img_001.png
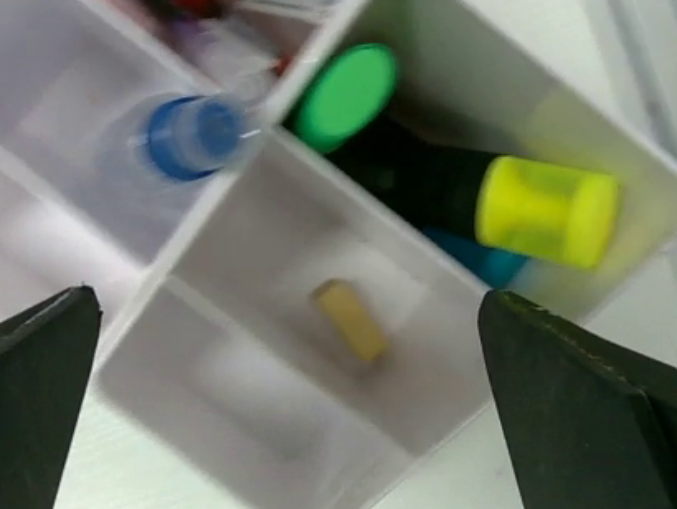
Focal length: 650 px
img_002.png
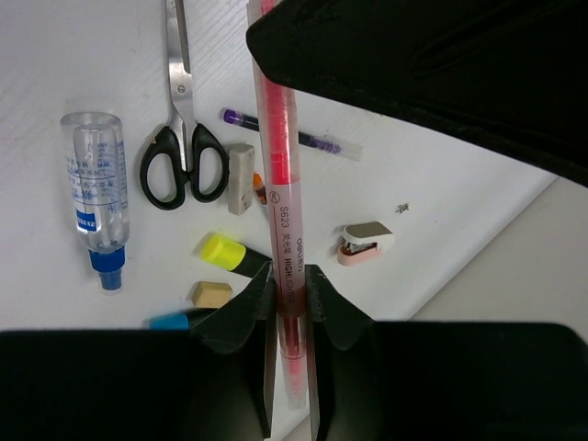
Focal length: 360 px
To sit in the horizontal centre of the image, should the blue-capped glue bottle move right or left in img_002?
right

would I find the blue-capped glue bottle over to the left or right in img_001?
left

